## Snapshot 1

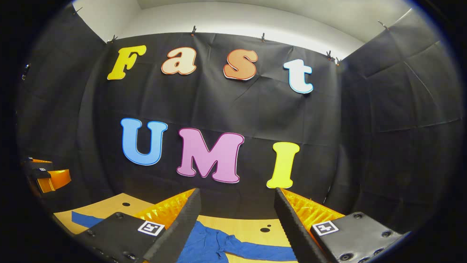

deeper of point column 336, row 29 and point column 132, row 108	Point column 336, row 29
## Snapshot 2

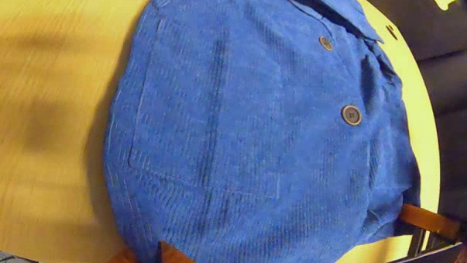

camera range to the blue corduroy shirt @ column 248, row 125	0.196 m
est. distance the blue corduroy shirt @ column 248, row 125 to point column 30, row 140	0.162 m
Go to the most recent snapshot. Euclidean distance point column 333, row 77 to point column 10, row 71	0.313 m
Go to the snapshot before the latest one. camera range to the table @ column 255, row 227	0.723 m
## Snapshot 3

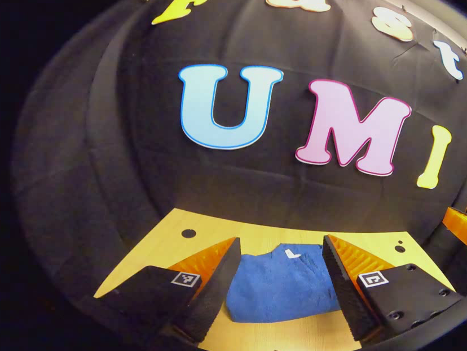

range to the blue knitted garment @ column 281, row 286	0.441 m
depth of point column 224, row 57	0.444 m
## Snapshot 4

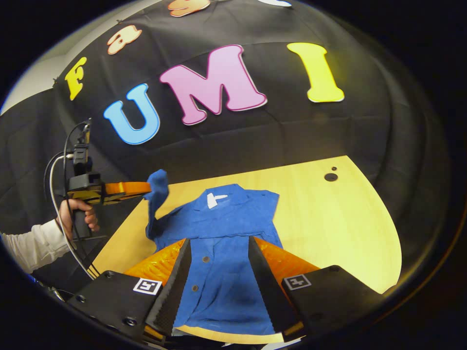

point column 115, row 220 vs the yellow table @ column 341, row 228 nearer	The yellow table @ column 341, row 228
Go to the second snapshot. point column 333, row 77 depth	0.265 m
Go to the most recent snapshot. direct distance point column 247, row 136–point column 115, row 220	1.157 m
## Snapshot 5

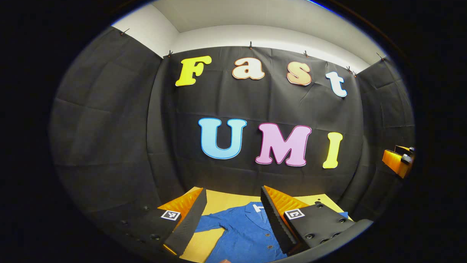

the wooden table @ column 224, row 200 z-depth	0.736 m
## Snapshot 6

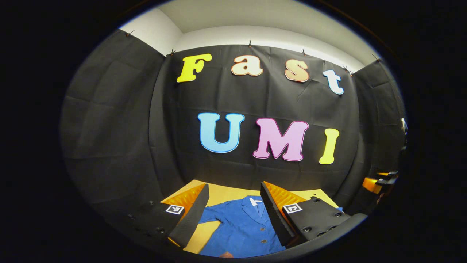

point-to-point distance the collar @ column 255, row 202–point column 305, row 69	1.196 m
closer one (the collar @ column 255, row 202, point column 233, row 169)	The collar @ column 255, row 202
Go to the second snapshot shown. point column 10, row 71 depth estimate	0.128 m
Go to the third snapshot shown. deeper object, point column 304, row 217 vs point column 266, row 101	Point column 304, row 217
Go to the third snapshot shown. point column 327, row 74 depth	0.389 m
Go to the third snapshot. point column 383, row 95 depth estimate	0.358 m
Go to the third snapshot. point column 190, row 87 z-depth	0.495 m
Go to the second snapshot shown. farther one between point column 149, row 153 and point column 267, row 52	Point column 267, row 52
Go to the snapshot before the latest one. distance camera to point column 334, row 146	0.683 m
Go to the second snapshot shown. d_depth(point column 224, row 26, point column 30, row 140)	0.109 m
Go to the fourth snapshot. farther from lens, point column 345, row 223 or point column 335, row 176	Point column 335, row 176
